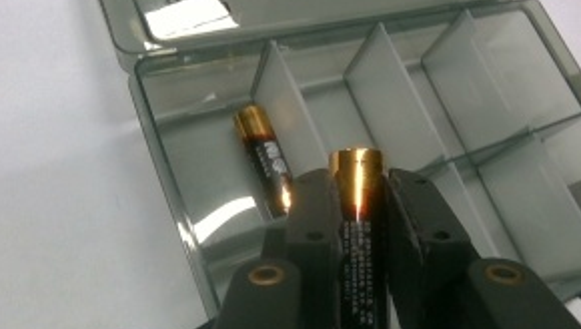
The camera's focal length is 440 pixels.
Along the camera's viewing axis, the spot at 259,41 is 158 mm out.
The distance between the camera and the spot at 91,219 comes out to 161 mm.
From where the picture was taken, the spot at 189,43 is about 151 mm away.
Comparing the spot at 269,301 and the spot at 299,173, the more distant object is the spot at 299,173.
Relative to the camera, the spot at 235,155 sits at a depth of 183 mm.
